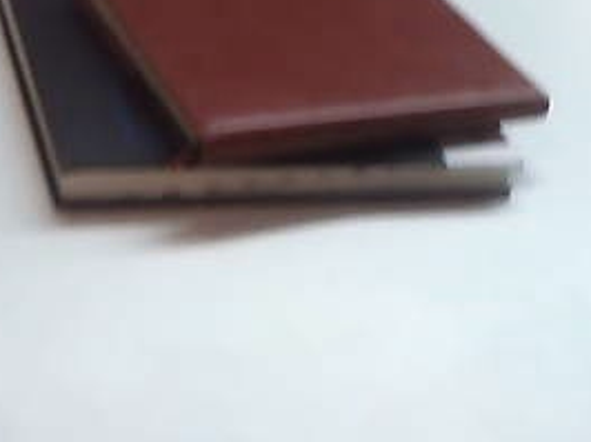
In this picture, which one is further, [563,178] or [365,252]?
[563,178]

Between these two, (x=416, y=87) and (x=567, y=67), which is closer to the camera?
(x=416, y=87)

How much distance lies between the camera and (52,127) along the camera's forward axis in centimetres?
44.6

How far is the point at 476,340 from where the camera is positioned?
0.446 m

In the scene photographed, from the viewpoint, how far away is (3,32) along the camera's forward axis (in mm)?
532

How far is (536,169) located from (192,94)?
222 mm

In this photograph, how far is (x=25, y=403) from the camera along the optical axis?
1.183ft

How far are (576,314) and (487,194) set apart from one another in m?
0.089

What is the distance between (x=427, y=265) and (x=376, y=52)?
12.4 centimetres

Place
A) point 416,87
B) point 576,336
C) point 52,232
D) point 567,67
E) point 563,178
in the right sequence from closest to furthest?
point 52,232, point 576,336, point 416,87, point 563,178, point 567,67

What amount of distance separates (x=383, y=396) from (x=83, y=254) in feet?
0.448

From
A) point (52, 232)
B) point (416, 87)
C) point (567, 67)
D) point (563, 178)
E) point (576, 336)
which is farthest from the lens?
point (567, 67)

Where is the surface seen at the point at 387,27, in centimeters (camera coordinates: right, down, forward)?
(5.1, -10.7, 55.5)

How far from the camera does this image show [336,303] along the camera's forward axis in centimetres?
44.1

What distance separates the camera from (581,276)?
0.505 m

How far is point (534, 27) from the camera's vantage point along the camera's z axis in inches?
28.47

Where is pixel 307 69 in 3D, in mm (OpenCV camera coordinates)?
(6, -75, 497)

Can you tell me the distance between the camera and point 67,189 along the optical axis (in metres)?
0.436

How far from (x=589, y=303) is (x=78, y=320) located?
248 millimetres

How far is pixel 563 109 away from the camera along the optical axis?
2.090ft

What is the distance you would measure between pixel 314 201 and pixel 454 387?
0.122 m

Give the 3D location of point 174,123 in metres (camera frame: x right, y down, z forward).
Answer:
(-0.054, -0.044, 0.460)

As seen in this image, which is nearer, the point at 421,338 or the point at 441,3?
the point at 421,338
